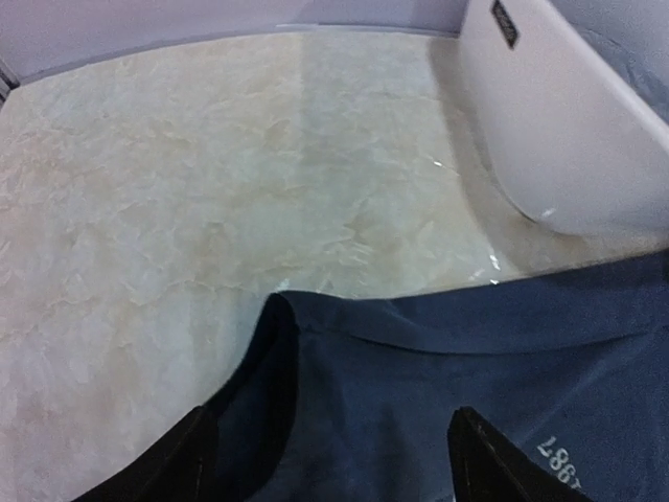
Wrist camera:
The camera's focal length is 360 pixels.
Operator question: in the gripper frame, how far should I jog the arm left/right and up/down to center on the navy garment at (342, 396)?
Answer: right by 0.2 in, down by 2.9 in
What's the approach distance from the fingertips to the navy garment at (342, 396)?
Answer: 3.0 in
